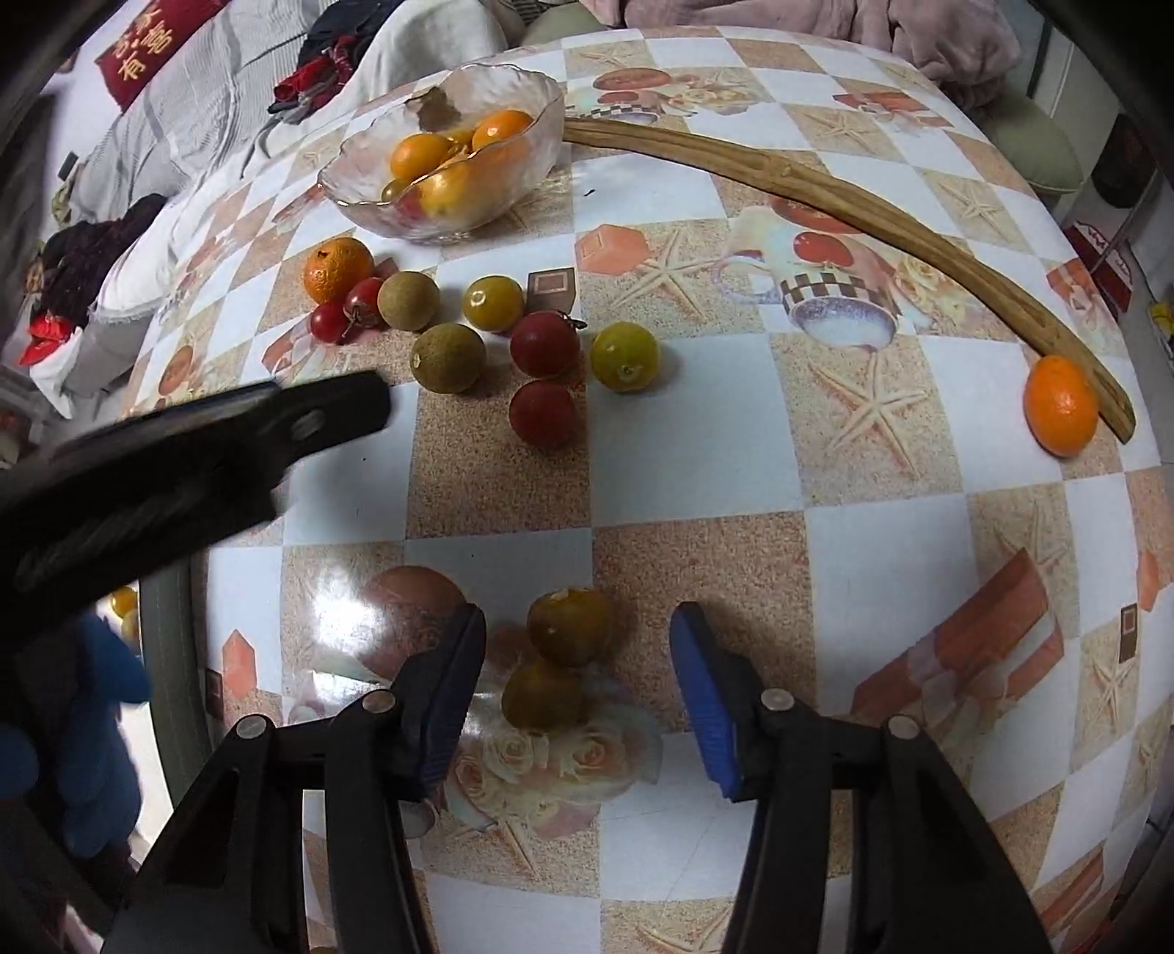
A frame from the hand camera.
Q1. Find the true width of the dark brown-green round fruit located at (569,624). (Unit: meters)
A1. Around 0.023 m, I'd say.

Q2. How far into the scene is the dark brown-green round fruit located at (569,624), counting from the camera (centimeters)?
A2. Close to 11.5 cm.

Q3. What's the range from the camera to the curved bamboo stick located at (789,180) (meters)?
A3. I'd estimate 0.147 m.

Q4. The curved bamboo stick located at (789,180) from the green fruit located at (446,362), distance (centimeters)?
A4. About 16.9 cm.

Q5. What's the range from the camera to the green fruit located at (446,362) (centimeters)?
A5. Around 14.0 cm.

